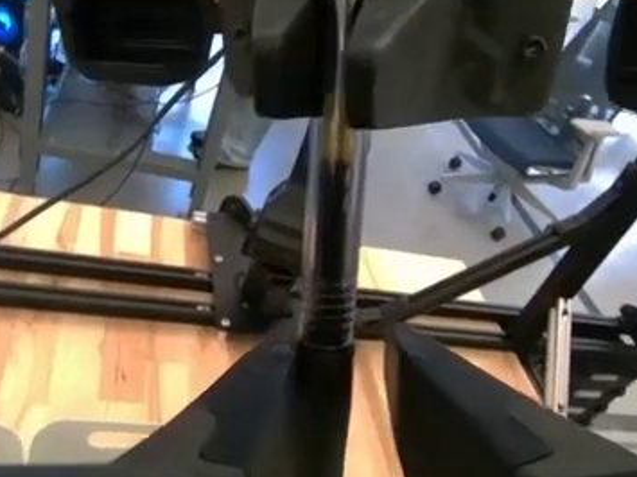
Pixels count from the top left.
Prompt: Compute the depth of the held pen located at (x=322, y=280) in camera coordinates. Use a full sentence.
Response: The depth of the held pen located at (x=322, y=280) is 9.4 cm.

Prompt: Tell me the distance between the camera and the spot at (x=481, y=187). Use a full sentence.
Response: From the lens, the spot at (x=481, y=187) is about 316.6 cm away.

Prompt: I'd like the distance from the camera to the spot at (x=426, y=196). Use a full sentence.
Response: In camera coordinates, the spot at (x=426, y=196) has a depth of 290.0 cm.

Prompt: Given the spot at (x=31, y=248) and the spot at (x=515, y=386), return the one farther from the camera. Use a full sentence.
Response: Comparing the spot at (x=31, y=248) with the spot at (x=515, y=386), the object at greater depth is the spot at (x=515, y=386).

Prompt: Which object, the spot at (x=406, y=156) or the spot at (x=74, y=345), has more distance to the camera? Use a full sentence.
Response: Seen from the camera, of the spot at (x=406, y=156) and the spot at (x=74, y=345) the further one is the spot at (x=406, y=156).

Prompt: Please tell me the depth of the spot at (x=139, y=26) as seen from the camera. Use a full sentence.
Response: From where the picture was taken, the spot at (x=139, y=26) is about 16.6 cm away.

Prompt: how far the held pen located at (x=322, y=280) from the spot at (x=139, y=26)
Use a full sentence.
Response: As the crow flies, the held pen located at (x=322, y=280) to the spot at (x=139, y=26) is 11.3 cm.

